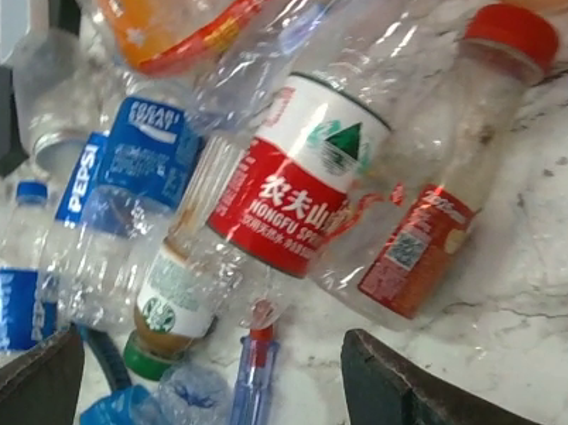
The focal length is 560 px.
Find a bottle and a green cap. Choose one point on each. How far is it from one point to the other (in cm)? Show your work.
Bottle: pixel (417, 199), depth ~ 23.9 cm
Green cap: pixel (144, 362), depth ~ 37.3 cm
Gap across the image ~ 16.6 cm
Depth gap = 37.3 - 23.9 = 13.4 cm
Distance = sqrt(gap across the image**2 + depth gap**2) = sqrt(16.6**2 + 13.4**2) = 21.3 cm
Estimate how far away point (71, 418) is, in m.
0.140
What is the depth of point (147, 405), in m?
0.379
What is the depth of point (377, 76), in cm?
31.0
